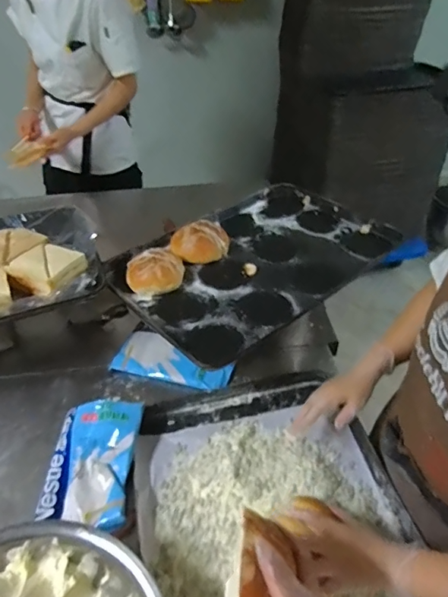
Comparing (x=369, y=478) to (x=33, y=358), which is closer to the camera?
(x=369, y=478)

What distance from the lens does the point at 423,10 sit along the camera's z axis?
1.938 metres

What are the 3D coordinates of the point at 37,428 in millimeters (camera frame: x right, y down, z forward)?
(-361, 251, 877)

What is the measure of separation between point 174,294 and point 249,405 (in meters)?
0.265

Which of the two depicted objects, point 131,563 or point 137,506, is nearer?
point 131,563

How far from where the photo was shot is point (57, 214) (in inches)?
44.82

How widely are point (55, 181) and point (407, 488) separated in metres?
1.522

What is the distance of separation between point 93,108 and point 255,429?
45.56 inches

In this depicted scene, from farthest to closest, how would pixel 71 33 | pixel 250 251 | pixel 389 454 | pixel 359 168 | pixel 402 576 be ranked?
pixel 359 168 → pixel 71 33 → pixel 250 251 → pixel 389 454 → pixel 402 576

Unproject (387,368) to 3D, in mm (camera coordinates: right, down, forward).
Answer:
(281, 120, 776)

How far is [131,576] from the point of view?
22.49 inches

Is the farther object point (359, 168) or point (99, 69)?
point (359, 168)

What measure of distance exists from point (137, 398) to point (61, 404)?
0.153 m

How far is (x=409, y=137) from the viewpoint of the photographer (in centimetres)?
195.1

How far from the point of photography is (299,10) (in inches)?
85.08

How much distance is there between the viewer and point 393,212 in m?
2.217

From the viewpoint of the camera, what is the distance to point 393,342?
2.550 feet

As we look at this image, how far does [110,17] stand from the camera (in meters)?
1.283

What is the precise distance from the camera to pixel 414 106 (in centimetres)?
185.8

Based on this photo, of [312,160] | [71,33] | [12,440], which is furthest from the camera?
[312,160]

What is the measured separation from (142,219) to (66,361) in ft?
2.472

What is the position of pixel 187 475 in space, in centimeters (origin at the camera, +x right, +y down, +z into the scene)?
(-6.4, 30.7, 78.6)

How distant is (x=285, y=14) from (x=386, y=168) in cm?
92.9
